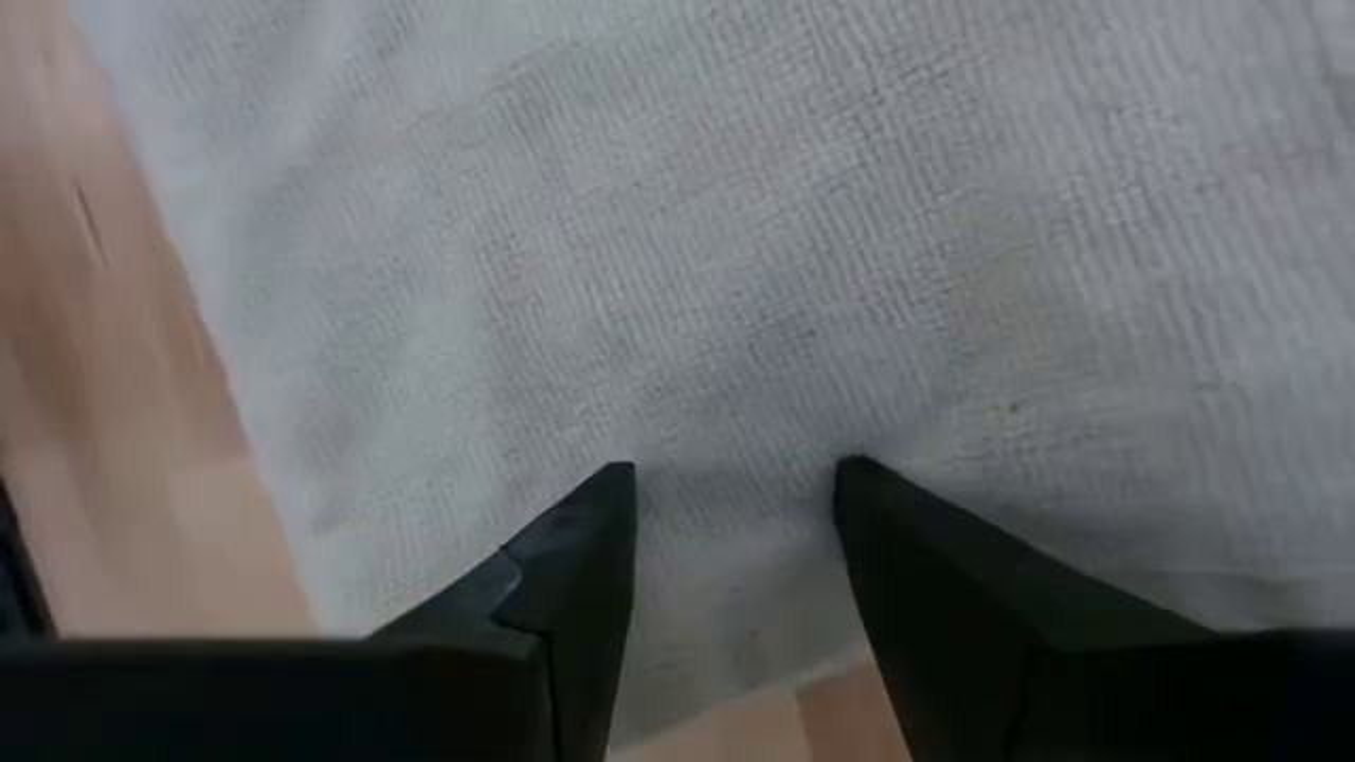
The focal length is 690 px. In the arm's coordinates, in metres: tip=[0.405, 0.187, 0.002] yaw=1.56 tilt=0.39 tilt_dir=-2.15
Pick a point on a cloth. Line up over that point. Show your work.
Cloth: at (737, 477)
Where the gripper would land: (742, 493)
Gap right in the picture ≈ 0.000 m
Gap up in the picture ≈ 0.002 m
Picture right, in the arm's axes = (cos(yaw), sin(yaw)) = (cos(1.56), sin(1.56)) = (0.011, 1.000)
Picture up, in the arm's axes = (-sin(yaw), cos(yaw)) = (-1.000, 0.011)
Move = gap right * picture right + gap up * picture up = 0.000 * (0.011, 1.000) + 0.002 * (-1.000, 0.011) = (-0.002, 0.000) m
Target = tip + move = (0.405, 0.187) + (-0.002, 0.000) = (0.403, 0.187) m
Distance to move = sqrt((-0.002)^2 + 0.000^2) = 0.002 m
Already lined up (within 0.02 m)? 0.002 < 0.02, so yes
